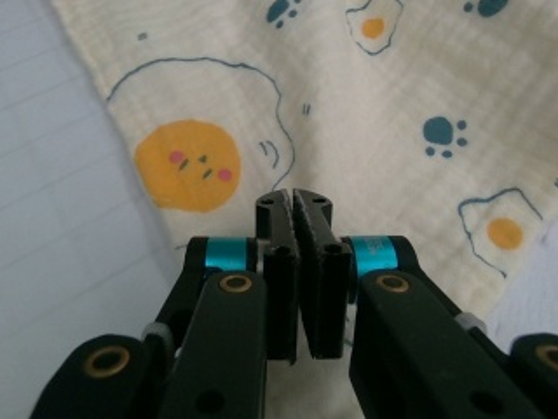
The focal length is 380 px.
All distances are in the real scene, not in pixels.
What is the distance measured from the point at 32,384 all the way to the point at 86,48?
122 millimetres

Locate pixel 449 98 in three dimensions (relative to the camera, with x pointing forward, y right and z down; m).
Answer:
(0.145, 0.063, -0.041)

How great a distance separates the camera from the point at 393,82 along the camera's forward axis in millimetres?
147

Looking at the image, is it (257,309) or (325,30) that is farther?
(325,30)

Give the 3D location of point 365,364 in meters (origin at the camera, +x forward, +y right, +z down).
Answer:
(0.073, 0.016, 0.029)

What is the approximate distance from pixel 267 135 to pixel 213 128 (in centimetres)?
1.9

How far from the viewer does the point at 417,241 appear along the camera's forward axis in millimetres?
119

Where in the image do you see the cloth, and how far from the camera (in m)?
(403, 103), 0.143 m

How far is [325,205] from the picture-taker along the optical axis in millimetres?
96

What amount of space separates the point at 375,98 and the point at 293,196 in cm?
6.0

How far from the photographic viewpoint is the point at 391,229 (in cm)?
12.0

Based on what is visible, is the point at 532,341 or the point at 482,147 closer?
the point at 532,341

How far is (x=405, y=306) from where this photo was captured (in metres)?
0.07

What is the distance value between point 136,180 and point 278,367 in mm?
73

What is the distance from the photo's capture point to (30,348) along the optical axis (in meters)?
0.10

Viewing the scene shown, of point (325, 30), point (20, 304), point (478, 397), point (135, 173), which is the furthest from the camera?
point (325, 30)

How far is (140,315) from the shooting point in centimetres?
10.2

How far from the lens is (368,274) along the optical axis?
74 millimetres
